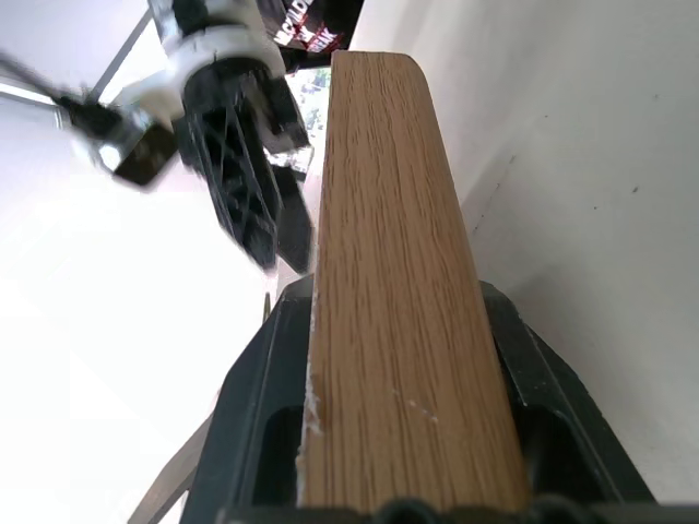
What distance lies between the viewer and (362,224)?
0.08 m

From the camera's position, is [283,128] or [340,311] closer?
[340,311]

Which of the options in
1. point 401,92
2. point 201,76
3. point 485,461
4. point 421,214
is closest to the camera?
point 485,461

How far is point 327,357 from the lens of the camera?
6.1 centimetres

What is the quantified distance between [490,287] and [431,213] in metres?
0.02

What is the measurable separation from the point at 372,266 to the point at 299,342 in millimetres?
17

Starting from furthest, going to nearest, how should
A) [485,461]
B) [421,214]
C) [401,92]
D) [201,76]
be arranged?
[201,76]
[401,92]
[421,214]
[485,461]

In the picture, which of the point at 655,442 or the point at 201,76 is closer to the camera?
the point at 655,442

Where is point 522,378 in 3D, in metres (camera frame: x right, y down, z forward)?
(0.026, 0.017, 0.065)

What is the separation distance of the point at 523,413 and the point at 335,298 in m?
0.03

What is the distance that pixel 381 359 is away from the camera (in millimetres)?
62

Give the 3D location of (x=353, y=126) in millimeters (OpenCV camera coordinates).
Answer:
(1, -35, 108)

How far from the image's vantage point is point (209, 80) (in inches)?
7.55

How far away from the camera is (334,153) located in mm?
99

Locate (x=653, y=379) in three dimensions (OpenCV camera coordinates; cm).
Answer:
(5.2, 2.0, 7.3)

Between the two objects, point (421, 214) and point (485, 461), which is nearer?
point (485, 461)

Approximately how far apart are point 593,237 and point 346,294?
60mm

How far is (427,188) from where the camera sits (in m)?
0.10

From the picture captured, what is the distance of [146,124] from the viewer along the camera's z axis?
203 millimetres

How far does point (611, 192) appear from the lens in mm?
94

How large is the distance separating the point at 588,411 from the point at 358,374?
0.04 m

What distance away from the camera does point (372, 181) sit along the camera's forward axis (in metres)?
0.09

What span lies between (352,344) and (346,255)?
0.02 m
